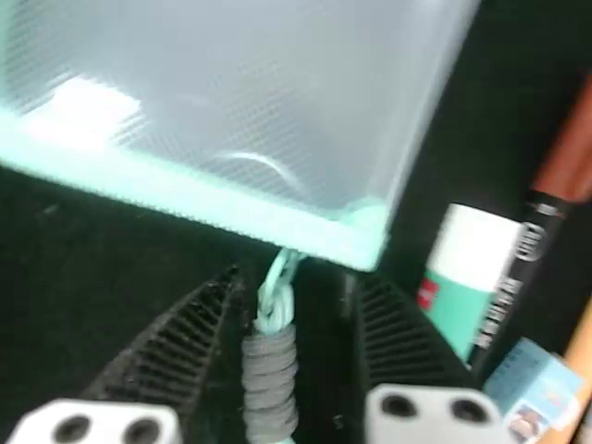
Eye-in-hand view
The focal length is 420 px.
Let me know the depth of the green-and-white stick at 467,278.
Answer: 0.122 m
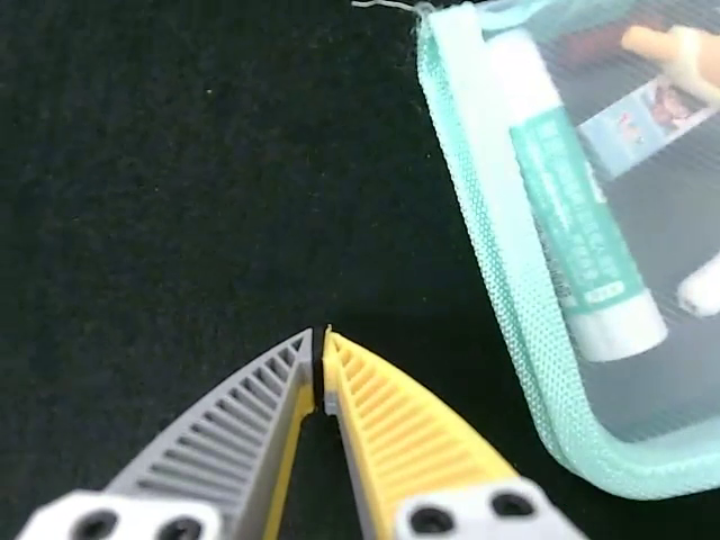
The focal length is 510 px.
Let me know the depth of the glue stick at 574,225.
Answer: 0.132 m
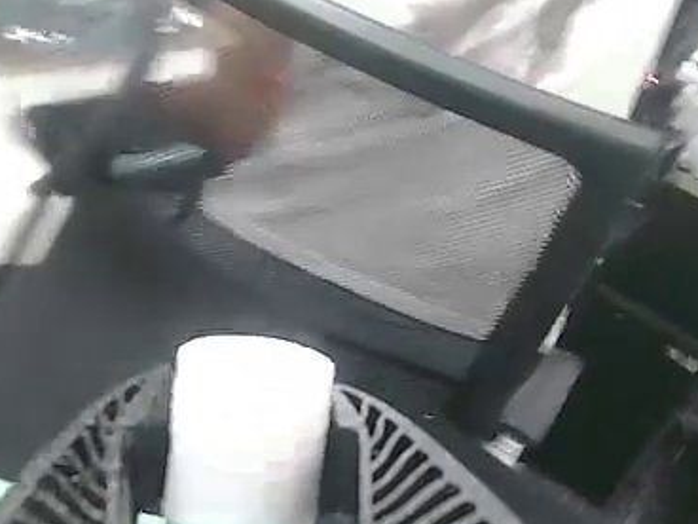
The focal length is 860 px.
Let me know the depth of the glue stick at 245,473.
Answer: 0.115 m
